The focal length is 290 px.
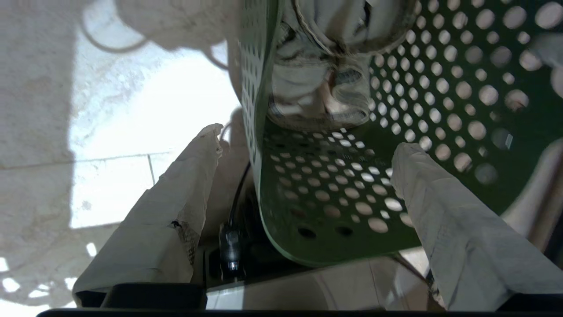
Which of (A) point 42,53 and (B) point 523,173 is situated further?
(A) point 42,53

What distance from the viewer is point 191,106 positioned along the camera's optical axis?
0.506 metres

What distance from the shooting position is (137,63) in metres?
0.461

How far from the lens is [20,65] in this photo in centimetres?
41.3

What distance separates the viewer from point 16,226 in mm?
475

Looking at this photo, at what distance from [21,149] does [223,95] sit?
1.062 ft

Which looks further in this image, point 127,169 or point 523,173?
point 127,169

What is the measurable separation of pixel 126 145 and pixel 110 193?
92 millimetres

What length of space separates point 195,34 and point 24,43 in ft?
0.772

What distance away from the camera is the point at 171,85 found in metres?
0.486

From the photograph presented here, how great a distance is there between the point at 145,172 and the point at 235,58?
0.841 ft

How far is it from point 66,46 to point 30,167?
7.92 inches

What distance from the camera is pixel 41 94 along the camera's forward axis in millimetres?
432

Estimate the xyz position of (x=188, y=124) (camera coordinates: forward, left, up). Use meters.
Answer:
(0.515, 0.168, 0.066)

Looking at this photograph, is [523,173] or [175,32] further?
[175,32]

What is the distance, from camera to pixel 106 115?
0.470m

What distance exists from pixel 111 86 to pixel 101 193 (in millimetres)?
185

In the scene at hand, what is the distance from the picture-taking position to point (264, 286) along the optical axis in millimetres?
316

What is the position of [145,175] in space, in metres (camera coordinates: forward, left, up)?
(0.513, 0.245, -0.025)

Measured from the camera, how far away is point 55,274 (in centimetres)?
51.9

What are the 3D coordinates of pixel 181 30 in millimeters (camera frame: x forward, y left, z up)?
(465, 164, 212)
